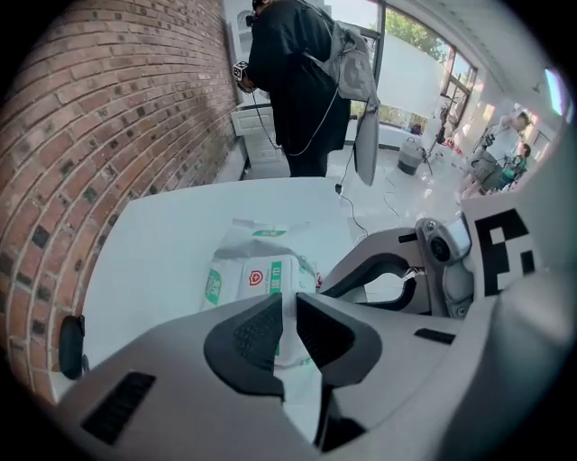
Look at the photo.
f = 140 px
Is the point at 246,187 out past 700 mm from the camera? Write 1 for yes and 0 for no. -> 0
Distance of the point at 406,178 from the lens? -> The depth is 1585 mm.
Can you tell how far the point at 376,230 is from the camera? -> Roughly 1145 mm from the viewpoint.
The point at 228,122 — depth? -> Estimated at 1126 mm.
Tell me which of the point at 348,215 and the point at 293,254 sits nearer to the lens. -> It looks like the point at 293,254 is nearer.
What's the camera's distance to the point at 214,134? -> The depth is 879 mm.
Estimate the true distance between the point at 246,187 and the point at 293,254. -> Somewhere around 191 mm.
